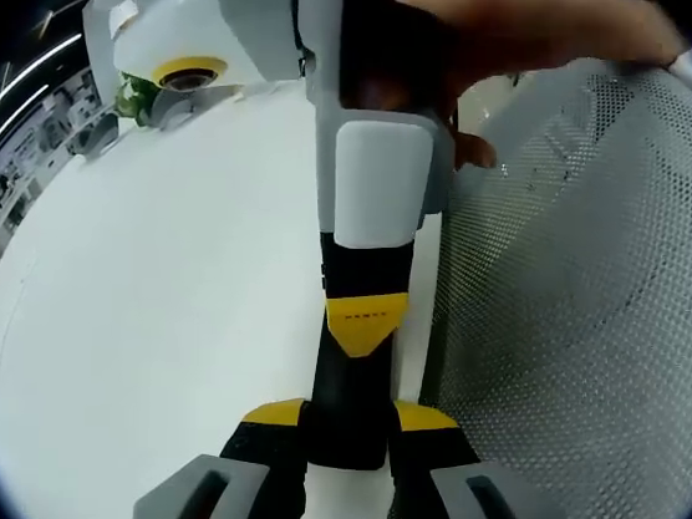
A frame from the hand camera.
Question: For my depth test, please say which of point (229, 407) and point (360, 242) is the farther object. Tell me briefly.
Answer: It's point (229, 407).

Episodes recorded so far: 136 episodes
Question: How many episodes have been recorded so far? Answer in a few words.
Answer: 136 episodes

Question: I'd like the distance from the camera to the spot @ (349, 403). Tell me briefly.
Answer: I'd estimate 106mm.

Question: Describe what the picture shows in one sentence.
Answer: A hand holds a grey, black and yellow device above a white surface, next to a grey mesh panel, with the jaws of a gripper at the bottom of the view.

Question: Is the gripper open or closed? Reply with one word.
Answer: Open

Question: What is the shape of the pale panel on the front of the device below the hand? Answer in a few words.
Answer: A rectangle with rounded corners

